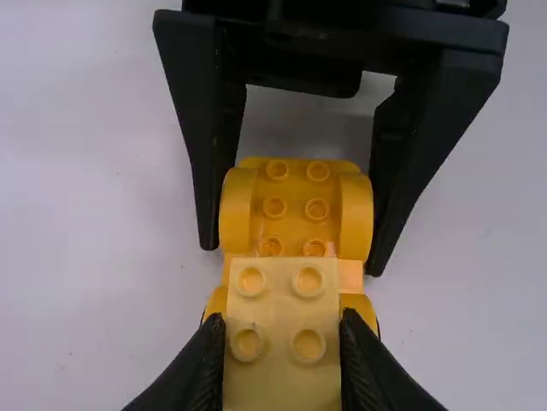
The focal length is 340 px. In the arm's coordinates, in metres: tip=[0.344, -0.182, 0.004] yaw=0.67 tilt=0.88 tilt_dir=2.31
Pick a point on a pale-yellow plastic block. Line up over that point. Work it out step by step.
Pale-yellow plastic block: pixel (282, 360)
Where the gripper would land: (282, 330)
Gap right in the image ≈ 0.001 m
Gap up in the image ≈ -0.008 m
Image right, in the arm's axes = (cos(yaw), sin(yaw)) = (cos(0.67), sin(0.67)) = (0.784, 0.621)
Image up, in the arm's axes = (-sin(yaw), cos(yaw)) = (-0.621, 0.784)
Move = gap right * image right + gap up * image up = 0.001 * (0.784, 0.621) + (-0.008) * (-0.621, 0.784) = (0.006, -0.006) m
Goal = tip + move = (0.344, -0.182) + (0.006, -0.006) = (0.350, -0.188) m
Length of the move = sqrt(0.006^2 + (-0.006)^2) = 0.008 m
Lined up already (within 0.02 m)? 0.008 < 0.02, so yes
